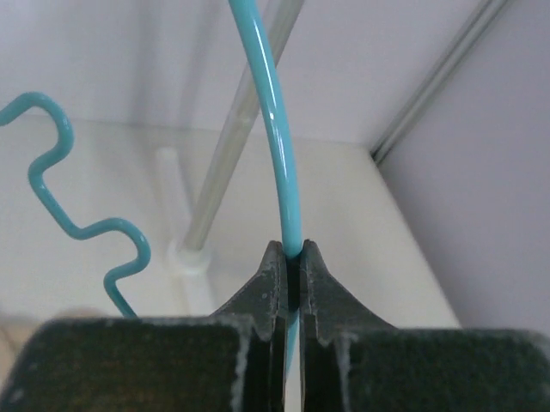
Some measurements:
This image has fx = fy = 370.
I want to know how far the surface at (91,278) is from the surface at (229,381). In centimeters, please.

47.1 cm.

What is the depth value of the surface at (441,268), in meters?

0.691 m.

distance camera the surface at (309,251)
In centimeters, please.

12.5 cm.

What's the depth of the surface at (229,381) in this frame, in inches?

1.2 in.

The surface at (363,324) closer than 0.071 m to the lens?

Yes.

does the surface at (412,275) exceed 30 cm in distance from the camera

Yes.

